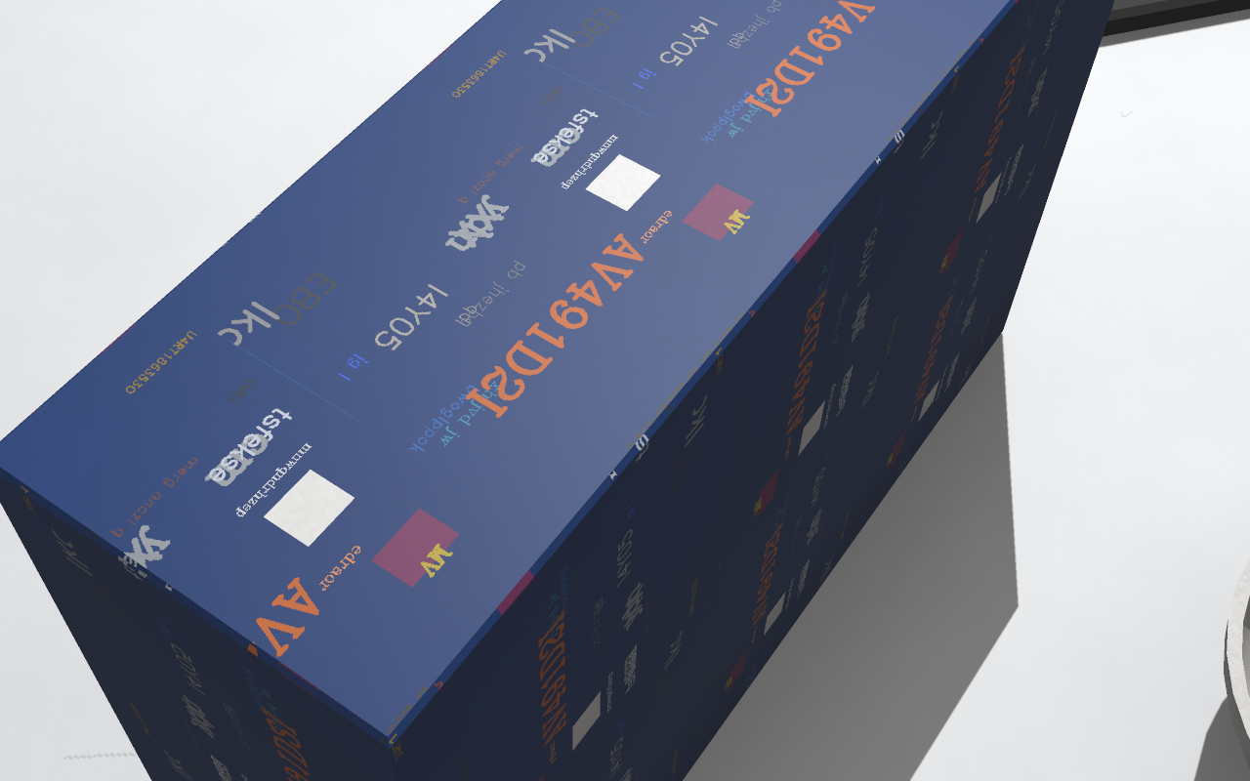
Find which of pixel (296,415) and pixel (1089,47) lies farther from the camera. Tell me briefly.
Pixel (1089,47), by depth.
How far does pixel (261,742) lie from the point of view of this shot? Tell me briefly.
It's roughly 8 inches from the lens.
Determine whether pixel (130,309) is positioned farther from the camera than pixel (189,681).
yes
Please report the distance between the lens and pixel (337,394). Tell me briefly.
The depth is 8 inches.
